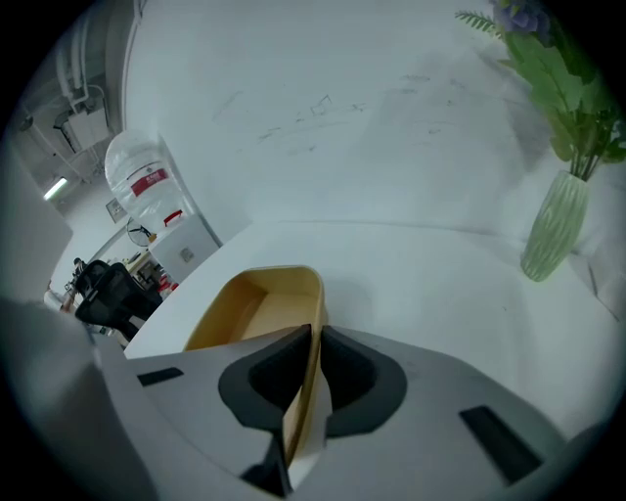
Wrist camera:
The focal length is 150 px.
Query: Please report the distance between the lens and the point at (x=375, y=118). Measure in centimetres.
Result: 15.1
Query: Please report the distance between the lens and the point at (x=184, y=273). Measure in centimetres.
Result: 59.2
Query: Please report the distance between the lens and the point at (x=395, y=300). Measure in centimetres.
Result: 14.2
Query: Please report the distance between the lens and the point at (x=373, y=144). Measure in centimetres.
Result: 17.6
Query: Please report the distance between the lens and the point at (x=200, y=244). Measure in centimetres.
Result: 65.4
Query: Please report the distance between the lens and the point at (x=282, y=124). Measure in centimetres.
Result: 21.0
